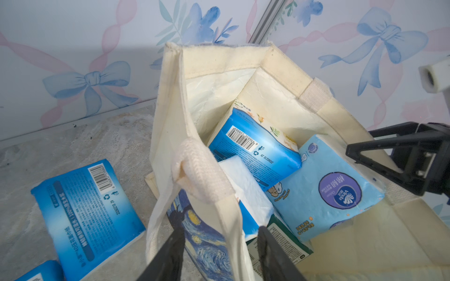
Query: Sideways bump of the light blue pack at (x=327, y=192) with the gripper: leading edge is right or left, camera view?
Result: Right.
Query: In which direction, right or left, would the light blue pack travel across the frame if it were taken away from the middle?
Result: Right.
